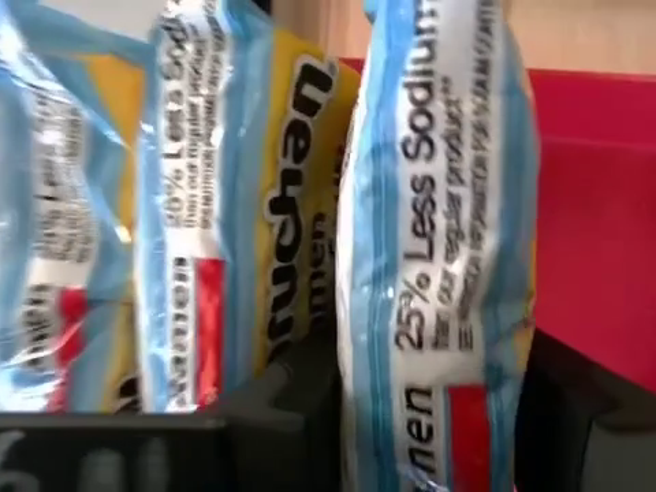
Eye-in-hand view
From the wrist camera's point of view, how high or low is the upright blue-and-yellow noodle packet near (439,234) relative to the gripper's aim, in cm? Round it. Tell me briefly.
About 4 centimetres up.
